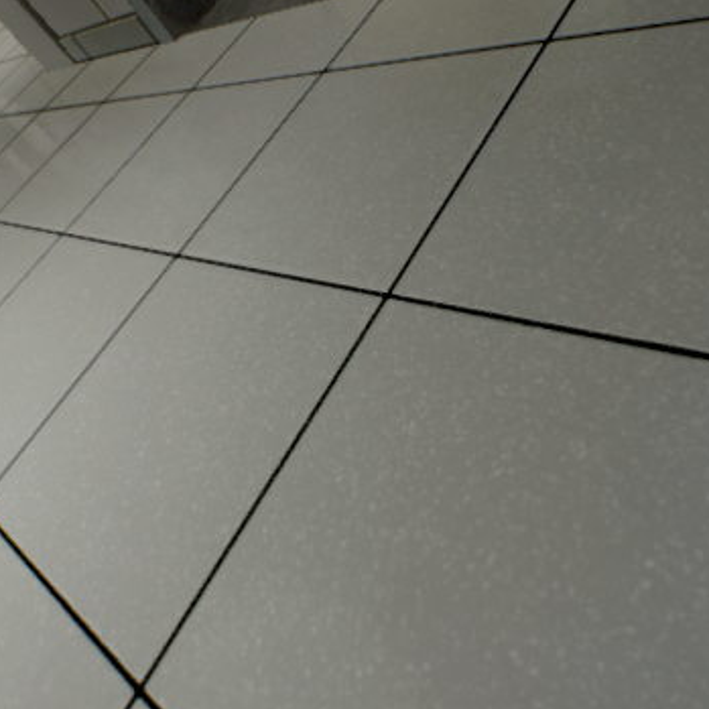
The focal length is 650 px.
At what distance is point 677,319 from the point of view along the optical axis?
604 millimetres

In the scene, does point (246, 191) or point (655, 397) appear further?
point (246, 191)

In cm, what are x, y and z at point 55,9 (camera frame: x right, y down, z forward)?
(-108, -125, 223)

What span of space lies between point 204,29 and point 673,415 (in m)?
1.85

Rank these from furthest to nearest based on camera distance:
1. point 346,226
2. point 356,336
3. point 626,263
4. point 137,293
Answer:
1. point 137,293
2. point 346,226
3. point 356,336
4. point 626,263

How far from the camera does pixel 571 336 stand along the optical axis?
2.13 feet

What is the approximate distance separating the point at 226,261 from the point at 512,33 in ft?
1.96

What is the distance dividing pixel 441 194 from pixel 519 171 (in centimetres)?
11

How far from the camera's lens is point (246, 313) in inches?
37.2

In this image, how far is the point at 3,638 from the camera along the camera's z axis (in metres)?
0.81

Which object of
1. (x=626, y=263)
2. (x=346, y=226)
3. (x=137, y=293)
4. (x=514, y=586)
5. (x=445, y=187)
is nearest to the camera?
(x=514, y=586)

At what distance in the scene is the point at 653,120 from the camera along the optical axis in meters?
0.76

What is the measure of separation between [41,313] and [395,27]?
2.99ft

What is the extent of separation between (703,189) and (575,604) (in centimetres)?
44

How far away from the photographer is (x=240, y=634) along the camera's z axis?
647 millimetres

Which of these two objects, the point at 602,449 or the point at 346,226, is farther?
the point at 346,226

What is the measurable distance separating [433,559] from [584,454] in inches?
6.3

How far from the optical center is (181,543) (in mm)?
751

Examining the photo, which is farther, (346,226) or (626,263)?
(346,226)

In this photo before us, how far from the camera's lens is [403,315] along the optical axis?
2.57 ft

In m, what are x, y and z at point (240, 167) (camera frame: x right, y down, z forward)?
(-0.22, -0.37, 1.23)

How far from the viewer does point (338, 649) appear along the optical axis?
0.59 metres

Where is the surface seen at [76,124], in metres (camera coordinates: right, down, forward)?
(-0.87, -0.72, 1.97)
